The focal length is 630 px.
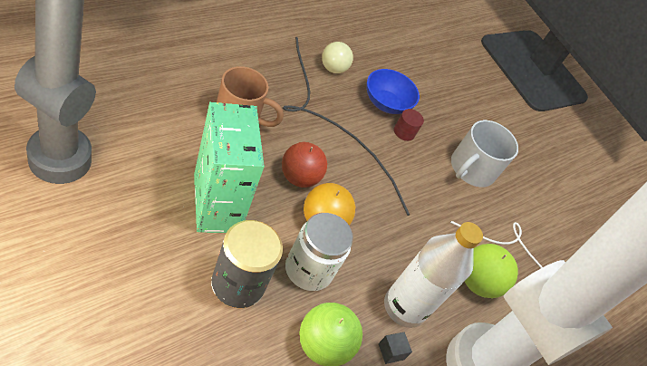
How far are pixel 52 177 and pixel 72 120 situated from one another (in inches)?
4.31

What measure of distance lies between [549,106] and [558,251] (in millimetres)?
353

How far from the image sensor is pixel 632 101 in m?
1.167

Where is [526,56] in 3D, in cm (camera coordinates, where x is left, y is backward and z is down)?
(-43.7, -136.6, -27.3)

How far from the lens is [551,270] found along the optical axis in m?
0.730

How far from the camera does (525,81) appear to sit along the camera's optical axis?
1.310 meters

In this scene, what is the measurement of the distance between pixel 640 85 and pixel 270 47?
676 mm

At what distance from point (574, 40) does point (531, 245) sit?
18.02 inches

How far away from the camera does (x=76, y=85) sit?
75.5 cm

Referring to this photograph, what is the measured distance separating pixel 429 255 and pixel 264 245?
0.679ft

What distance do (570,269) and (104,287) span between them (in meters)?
0.556

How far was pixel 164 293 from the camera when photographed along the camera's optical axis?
2.693 ft

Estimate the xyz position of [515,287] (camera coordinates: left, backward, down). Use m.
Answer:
(-0.225, -0.741, 0.123)

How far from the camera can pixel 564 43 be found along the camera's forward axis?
1273 millimetres

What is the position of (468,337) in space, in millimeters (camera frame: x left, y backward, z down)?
(-202, -874, 214)

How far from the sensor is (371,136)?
1.101 meters

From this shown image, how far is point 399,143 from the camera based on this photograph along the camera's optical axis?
1.110 metres

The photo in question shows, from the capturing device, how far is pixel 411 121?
1.093 meters

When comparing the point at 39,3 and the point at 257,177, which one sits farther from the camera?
the point at 257,177
